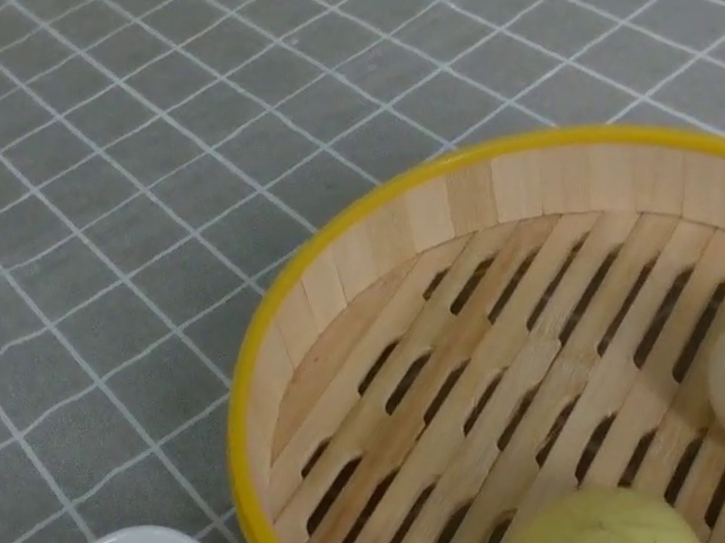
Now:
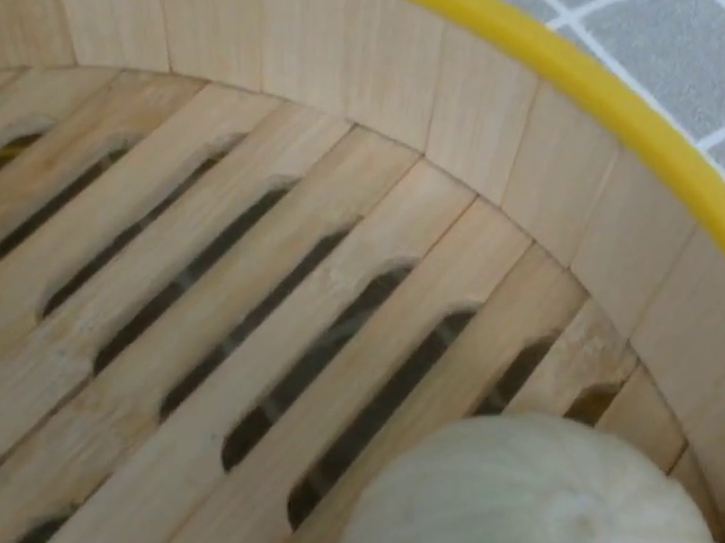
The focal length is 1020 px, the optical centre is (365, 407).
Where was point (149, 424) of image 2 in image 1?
[596, 357]
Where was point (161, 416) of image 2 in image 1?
[600, 353]
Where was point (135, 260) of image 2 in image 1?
[561, 296]
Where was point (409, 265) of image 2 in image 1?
[692, 266]
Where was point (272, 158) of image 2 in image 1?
[606, 238]
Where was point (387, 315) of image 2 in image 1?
[689, 290]
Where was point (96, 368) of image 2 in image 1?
[563, 342]
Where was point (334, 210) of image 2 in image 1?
[645, 252]
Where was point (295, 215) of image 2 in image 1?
[627, 259]
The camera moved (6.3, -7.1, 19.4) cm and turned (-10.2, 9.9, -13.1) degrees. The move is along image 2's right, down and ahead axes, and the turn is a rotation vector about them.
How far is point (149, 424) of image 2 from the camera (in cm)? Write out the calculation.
In image 1: (596, 357)
Lens distortion: small
Corrected for the turn = (596, 357) rotated by (10.2, -9.9, 13.1) degrees = (446, 210)
Shift in x = 446 - 149 = 297 px
Pixels from centre = 446 - 365 = 81 px
Depth = (focal length * move right - pixels from centre * move ahead) / shift = (1020 * 6.3 - 81 * 19.4) / 297 = (6426 - 1571.4) / 297 = 4854.6 / 297 = 16.3 cm
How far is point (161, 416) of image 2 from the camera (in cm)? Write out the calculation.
In image 1: (600, 353)
Lens distortion: small
Corrected for the turn = (600, 353) rotated by (10.2, -9.9, 13.1) degrees = (451, 207)
Shift in x = 451 - 161 = 290 px
Pixels from centre = 451 - 365 = 86 px
Depth = (focal length * move right - pixels from centre * move ahead) / shift = (1020 * 6.3 - 86 * 19.4) / 290 = (6426 - 1668.4) / 290 = 4757.6 / 290 = 16.4 cm
